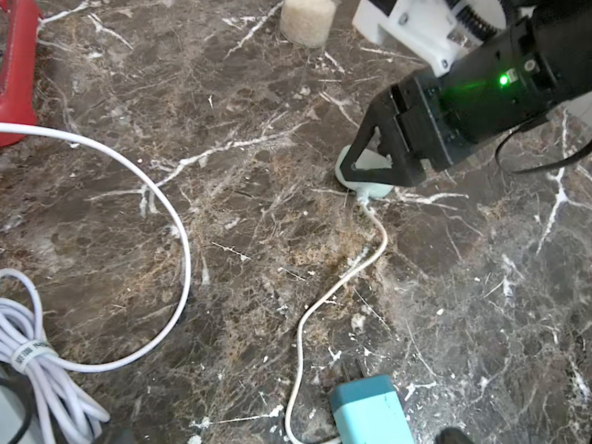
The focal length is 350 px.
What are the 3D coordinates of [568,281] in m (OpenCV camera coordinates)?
(0.270, 0.057, 0.360)

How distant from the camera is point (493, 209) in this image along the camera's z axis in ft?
1.270

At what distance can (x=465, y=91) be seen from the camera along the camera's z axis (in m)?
0.244

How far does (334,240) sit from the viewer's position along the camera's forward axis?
31.9 centimetres

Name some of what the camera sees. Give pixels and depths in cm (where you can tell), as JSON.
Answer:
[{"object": "thin white cable", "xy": [329, 294]}, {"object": "blocky teal charger", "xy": [374, 419], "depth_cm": 22.0}]

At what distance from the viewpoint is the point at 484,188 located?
400mm

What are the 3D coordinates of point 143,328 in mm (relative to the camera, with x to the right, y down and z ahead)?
(-109, 72, 243)

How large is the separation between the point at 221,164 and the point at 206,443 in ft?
0.718

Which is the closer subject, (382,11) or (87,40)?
(382,11)

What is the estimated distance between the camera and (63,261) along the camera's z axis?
0.254 meters

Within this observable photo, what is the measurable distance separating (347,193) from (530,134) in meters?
0.288

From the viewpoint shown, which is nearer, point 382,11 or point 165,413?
point 165,413

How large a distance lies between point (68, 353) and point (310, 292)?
178 millimetres

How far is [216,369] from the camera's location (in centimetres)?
24.1

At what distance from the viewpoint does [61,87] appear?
33.8cm

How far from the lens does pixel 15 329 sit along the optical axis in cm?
19.4

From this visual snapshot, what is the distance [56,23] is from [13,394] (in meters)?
0.365

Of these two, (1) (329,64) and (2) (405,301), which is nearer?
(2) (405,301)
